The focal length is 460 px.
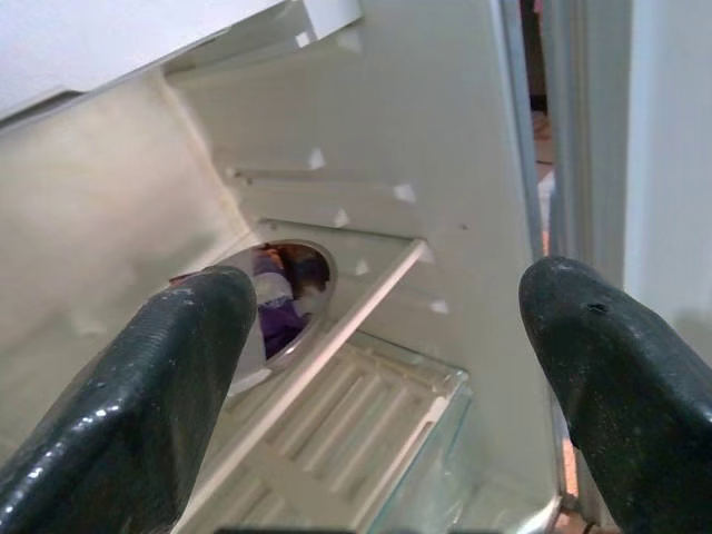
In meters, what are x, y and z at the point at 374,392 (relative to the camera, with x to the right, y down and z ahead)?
(0.017, 0.134, 0.481)

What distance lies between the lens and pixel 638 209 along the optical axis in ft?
0.867

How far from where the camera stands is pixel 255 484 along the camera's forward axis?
0.439m

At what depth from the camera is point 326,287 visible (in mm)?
338

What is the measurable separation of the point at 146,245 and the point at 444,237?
0.308 metres

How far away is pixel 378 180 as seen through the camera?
0.367 meters

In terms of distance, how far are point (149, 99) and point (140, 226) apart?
0.126 meters

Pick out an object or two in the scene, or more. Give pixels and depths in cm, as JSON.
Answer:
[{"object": "shelf", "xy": [324, 356], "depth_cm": 31.4}]

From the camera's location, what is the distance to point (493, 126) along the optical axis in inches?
10.90

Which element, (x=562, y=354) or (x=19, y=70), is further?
(x=19, y=70)

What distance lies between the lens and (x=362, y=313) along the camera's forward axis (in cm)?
33.9

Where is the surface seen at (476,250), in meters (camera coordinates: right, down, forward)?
(0.093, -0.012, 0.357)

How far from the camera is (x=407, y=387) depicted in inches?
18.63

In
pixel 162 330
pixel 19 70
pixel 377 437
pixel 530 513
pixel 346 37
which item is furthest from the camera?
pixel 530 513

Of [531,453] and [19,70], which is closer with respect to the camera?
[19,70]

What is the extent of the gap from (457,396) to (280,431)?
0.188m

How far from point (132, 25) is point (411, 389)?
1.288ft

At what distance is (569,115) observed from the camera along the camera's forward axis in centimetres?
25.0
